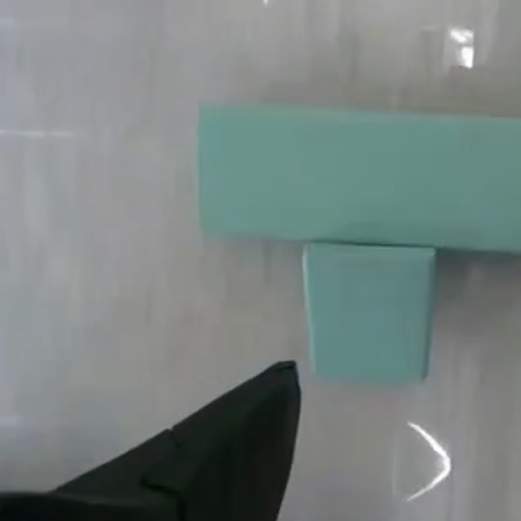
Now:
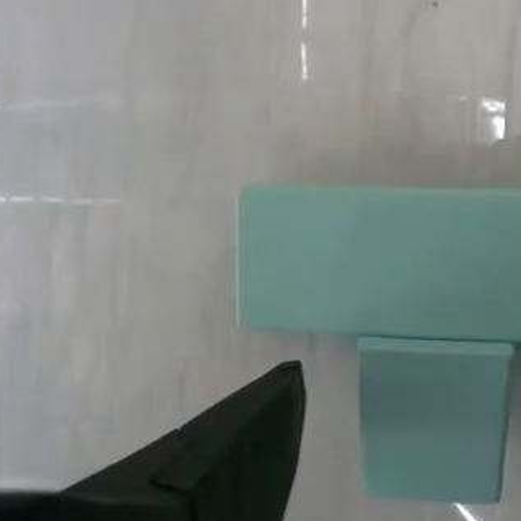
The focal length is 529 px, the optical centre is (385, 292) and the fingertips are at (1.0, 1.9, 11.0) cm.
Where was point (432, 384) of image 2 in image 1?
[368, 282]
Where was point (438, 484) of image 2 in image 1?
[377, 365]
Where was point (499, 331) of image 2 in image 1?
[425, 238]
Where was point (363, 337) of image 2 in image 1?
[311, 244]
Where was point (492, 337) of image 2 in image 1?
[419, 243]
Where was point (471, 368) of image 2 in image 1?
[401, 270]
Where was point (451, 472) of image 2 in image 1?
[387, 355]
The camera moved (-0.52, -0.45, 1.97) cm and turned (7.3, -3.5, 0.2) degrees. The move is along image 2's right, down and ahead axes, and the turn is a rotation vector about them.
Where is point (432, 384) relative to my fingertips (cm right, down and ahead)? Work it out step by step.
Same point in image 1: (368, 282)
Lens distortion: small
Corrected for the turn = (368, 282) rotated by (-7.3, 3.5, -0.2) degrees = (400, 350)
Parallax in y = 350 − 384 = -34 px
Pixels from centre = 350 − 292 = 58 px
Depth = (focal length × move down − pixels from centre × move ahead) ÷ parallax = (529 × (-0.45) − 58 × 1.97) ÷ (-34) = (-238.05 − 114.26) ÷ (-34) = -352.31 ÷ (-34) = 10.4 cm
Right of the camera = (x − centre x) × depth ÷ focal length = (432 − 385) × 10.4 ÷ 529 = 0.9 cm
Down from the camera = (y − centre y) × depth ÷ focal length = (384 − 292) × 10.4 ÷ 529 = 1.8 cm
From the fingertips = (right, down, depth) − fingertips = (0.9, 1.8, 10.4) − (1.0, 1.9, 11.0) = (-0.1, -0.1, -0.6) cm
Would closing now pinch that exact spot? yes
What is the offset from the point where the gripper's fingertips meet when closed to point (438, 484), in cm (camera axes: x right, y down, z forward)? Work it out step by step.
Same point in image 1: (377, 365)
Lens distortion: small
Corrected for the turn = (377, 365) rotated by (-7.3, 3.5, -0.2) degrees = (410, 435)
Parallax in y = 435 − 484 = -49 px
Pixels from centre = 435 − 292 = 143 px
Depth = (focal length × move down − pixels from centre × move ahead) ÷ parallax = (529 × (-0.45) − 143 × 1.97) ÷ (-49) = (-238.05 − 281.71) ÷ (-49) = -519.76 ÷ (-49) = 10.6 cm
Right of the camera = (x − centre x) × depth ÷ focal length = (438 − 385) × 10.6 ÷ 529 = 1.1 cm
Down from the camera = (y − centre y) × depth ÷ focal length = (484 − 292) × 10.6 ÷ 529 = 3.8 cm
From the fingertips = (right, down, depth) − fingertips = (1.1, 3.8, 10.6) − (1.0, 1.9, 11.0) = (0.1, 1.9, -0.4) cm
Would closing now pinch that exact spot? maybe
